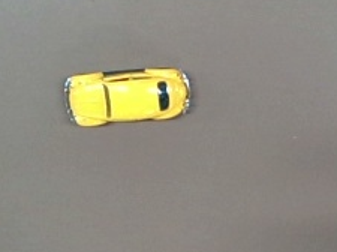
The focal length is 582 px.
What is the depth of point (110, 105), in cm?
50.3
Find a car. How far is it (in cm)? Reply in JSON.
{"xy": [126, 98], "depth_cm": 50.2}
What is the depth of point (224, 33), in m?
0.531
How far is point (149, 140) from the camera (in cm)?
55.1
